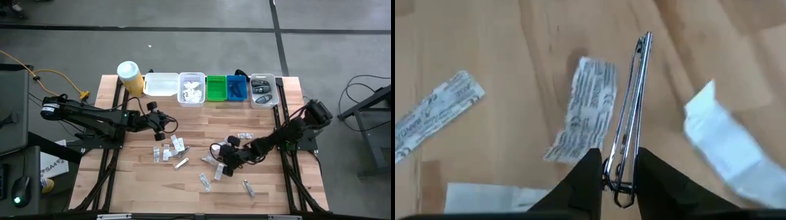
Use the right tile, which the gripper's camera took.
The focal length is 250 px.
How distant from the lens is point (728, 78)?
15.5cm

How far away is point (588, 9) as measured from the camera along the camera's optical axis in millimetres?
186

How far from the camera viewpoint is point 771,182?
12.7 cm

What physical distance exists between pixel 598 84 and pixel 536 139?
0.051 metres

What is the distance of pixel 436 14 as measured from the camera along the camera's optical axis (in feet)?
0.657

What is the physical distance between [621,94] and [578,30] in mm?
60

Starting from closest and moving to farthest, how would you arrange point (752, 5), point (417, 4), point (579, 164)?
1. point (579, 164)
2. point (752, 5)
3. point (417, 4)

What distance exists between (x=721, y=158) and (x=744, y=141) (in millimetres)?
17

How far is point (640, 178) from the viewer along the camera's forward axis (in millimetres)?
86

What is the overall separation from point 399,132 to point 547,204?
0.154m

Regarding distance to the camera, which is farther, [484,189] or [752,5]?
[752,5]

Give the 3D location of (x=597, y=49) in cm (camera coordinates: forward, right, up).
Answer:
(17.3, 0.5, 4.1)

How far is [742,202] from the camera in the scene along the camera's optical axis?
127mm

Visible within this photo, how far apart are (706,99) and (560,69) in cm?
9.4

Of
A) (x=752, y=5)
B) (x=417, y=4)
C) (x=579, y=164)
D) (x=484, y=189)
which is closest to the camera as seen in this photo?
(x=579, y=164)

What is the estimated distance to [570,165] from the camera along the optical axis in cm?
14.5

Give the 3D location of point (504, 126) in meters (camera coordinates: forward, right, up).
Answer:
(0.159, -0.054, -0.010)

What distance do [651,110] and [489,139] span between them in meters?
0.102

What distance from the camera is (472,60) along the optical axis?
18.0 cm

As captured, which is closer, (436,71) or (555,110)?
(555,110)

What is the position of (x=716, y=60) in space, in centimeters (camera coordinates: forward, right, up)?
(16.0, 8.2, 3.2)

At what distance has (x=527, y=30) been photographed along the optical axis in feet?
0.606
